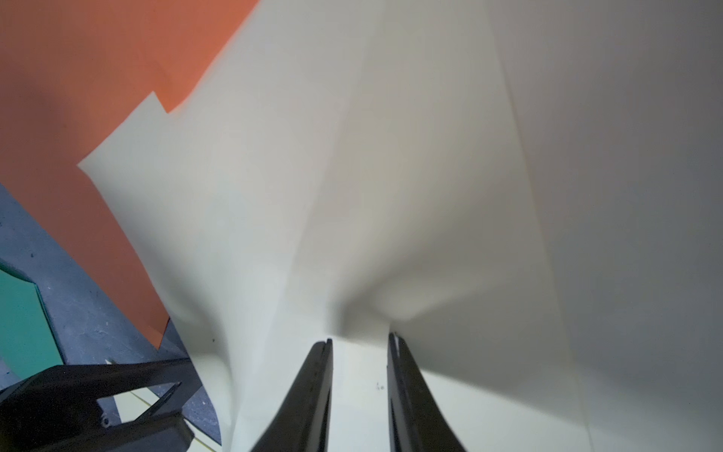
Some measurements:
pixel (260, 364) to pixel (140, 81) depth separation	2.8cm
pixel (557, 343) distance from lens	7.6cm
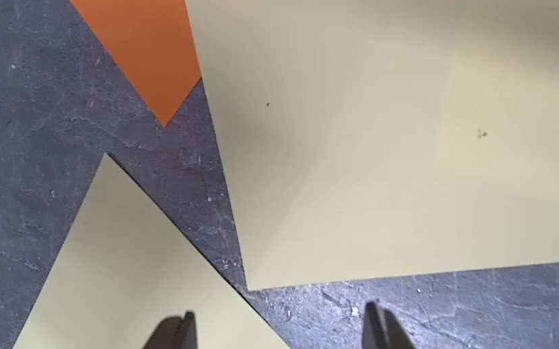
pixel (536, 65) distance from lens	17.1cm
